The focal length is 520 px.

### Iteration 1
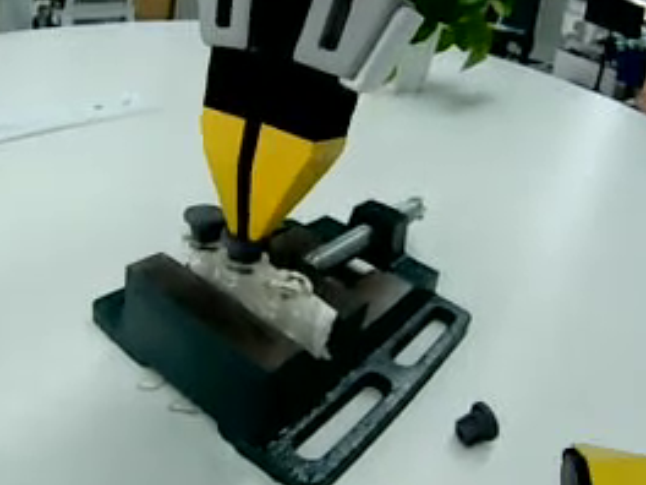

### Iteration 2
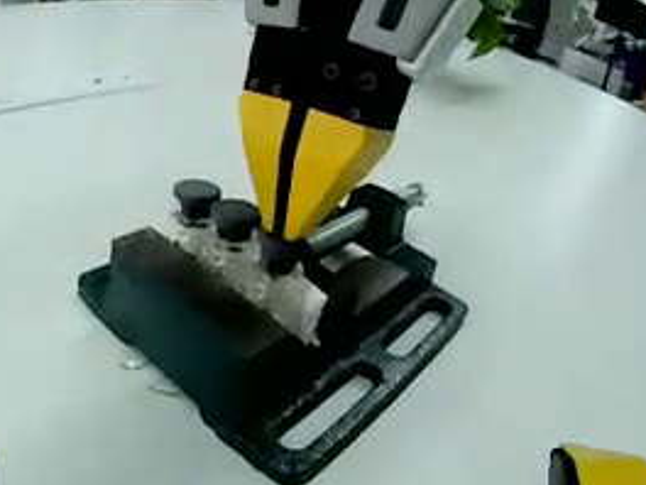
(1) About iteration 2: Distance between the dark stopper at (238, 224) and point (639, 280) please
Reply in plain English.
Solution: Best guess: 0.353 m.
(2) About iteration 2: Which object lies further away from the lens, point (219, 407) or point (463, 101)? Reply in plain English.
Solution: Point (463, 101) is the farther one.
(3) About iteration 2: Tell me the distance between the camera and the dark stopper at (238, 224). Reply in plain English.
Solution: Roughly 0.181 m.
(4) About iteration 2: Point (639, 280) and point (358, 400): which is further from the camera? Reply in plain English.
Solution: Point (639, 280) is deeper.
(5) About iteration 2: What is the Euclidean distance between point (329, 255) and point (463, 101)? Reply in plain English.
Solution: 0.590 m or so.
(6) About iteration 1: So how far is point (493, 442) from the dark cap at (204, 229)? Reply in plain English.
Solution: 0.152 m
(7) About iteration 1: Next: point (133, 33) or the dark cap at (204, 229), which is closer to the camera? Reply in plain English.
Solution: The closer one is the dark cap at (204, 229).
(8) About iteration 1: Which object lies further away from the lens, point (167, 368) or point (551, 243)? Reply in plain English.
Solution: Point (551, 243) is farther.
